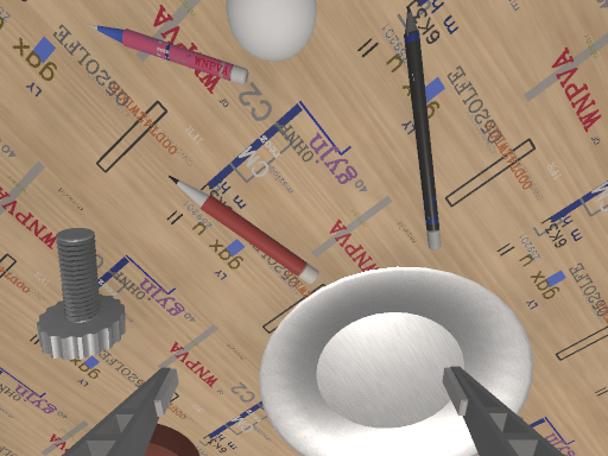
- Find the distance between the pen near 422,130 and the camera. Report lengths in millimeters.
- 192 mm
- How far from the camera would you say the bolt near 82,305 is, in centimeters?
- 20.9 cm
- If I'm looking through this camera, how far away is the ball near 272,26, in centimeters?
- 14.7 cm
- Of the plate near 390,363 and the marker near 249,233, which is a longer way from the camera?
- The plate
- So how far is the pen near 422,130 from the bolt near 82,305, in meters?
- 0.229 m
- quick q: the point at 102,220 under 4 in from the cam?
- No
